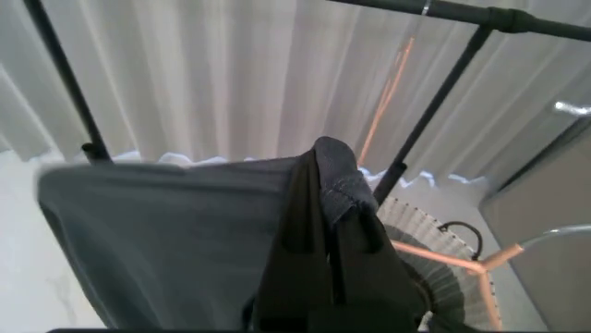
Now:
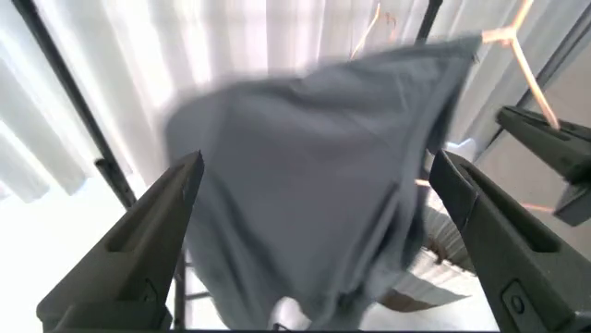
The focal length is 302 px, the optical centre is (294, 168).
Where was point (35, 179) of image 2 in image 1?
[36, 140]
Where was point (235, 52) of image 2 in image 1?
[256, 49]
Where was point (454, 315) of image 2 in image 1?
out of view
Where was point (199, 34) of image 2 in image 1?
[221, 26]
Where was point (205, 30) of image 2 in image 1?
[228, 23]
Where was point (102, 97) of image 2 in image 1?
[114, 72]
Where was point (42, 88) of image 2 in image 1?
hidden
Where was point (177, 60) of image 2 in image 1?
[195, 48]
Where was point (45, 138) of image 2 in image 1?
[51, 102]
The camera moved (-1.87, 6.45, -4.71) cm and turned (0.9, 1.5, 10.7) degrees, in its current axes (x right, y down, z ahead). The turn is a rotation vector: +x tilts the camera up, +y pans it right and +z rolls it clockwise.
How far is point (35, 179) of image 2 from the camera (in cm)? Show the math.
In image 1: (36, 140)
Lens distortion: small
Without the rotation = (36, 140) rotated by (-0.9, -1.5, -10.7) degrees = (22, 194)
Disparity in y = 194 - 179 = 15 px
Pixels from centre = 194 - 168 = 26 px
Depth = (focal length × move down - pixels from centre × move ahead) / disparity = (302 × 6.45 - 26 × (-4.71)) / 15 = (1947.9 - (-122.46)) / 15 = 2070.36 / 15 = 138.0 cm
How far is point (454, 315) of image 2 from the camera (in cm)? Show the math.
In image 1: out of view, so can't triangulate
Estimated depth ≈ 120.2 cm
